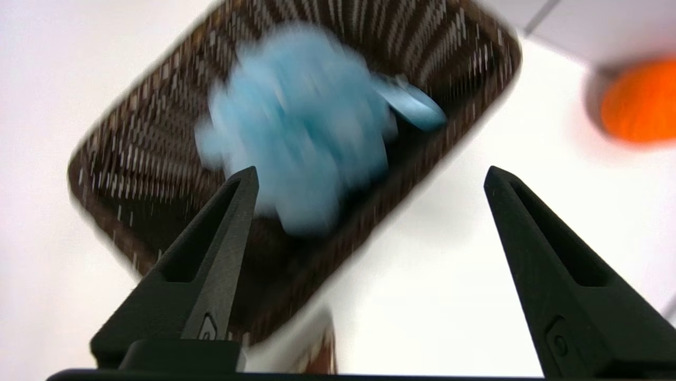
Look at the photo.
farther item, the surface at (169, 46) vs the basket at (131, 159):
The surface at (169, 46)
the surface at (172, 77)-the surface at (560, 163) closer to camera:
The surface at (172, 77)
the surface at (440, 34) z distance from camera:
30.1 centimetres
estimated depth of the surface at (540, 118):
35.2 centimetres
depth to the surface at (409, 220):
33.8 centimetres
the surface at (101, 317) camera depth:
34.0 centimetres
